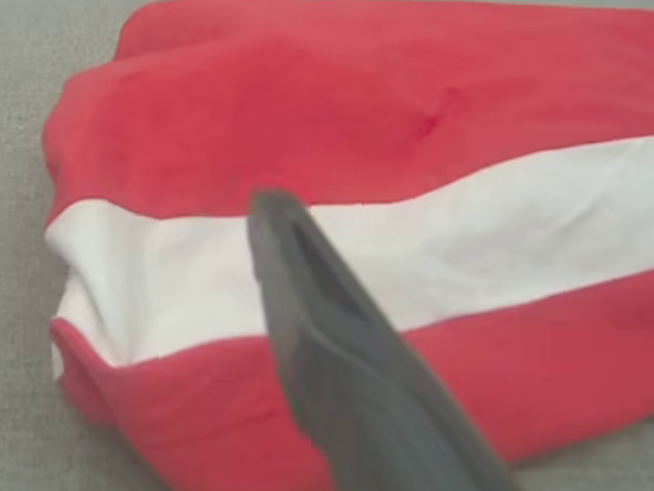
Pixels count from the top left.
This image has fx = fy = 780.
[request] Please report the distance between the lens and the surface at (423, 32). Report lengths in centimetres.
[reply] 25.9 cm
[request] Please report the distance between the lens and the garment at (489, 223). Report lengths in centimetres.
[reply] 21.0 cm
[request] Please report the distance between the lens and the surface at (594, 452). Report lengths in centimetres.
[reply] 21.9 cm
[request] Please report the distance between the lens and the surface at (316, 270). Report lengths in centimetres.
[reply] 9.1 cm
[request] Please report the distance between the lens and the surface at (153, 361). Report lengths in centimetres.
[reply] 15.8 cm
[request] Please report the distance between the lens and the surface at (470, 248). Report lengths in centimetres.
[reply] 20.7 cm
